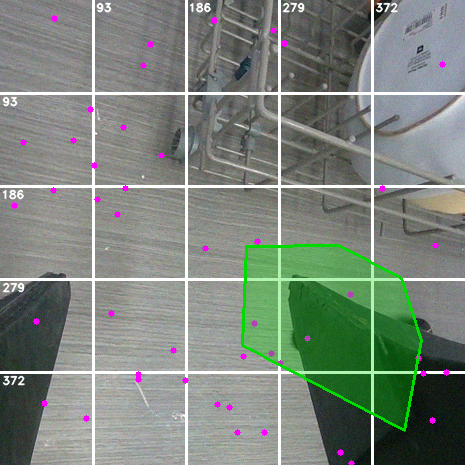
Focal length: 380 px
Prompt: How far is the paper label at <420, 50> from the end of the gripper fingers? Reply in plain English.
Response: About 282 mm.

